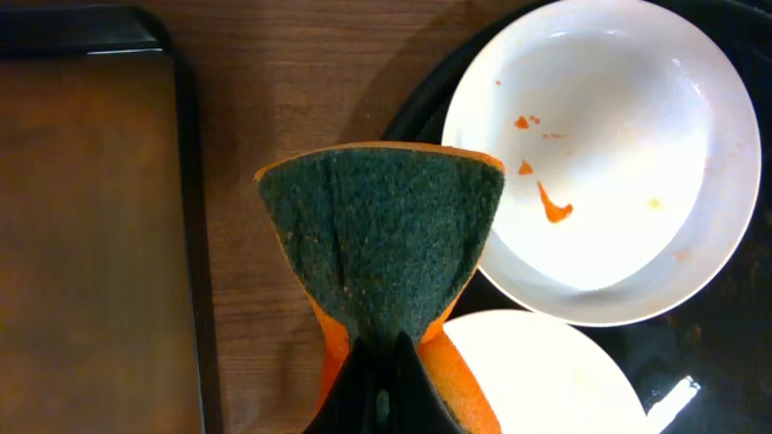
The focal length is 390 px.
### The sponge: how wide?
0.051 meters.

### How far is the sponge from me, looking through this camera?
0.087 meters.

